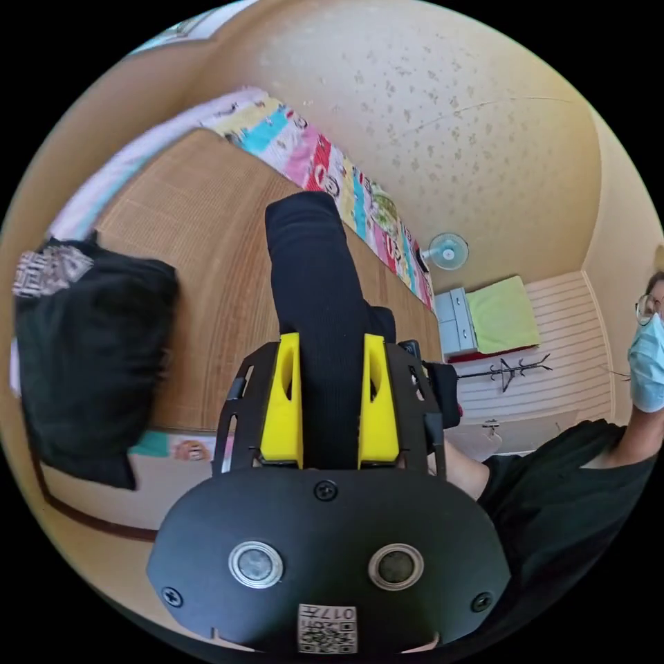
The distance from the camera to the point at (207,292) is 364 millimeters.
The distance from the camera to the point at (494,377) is 2255 millimeters.
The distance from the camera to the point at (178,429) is 274 millimeters.
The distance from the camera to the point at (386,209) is 1235 millimeters.
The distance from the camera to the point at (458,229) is 1610 millimeters.
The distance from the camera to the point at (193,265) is 342 millimeters.
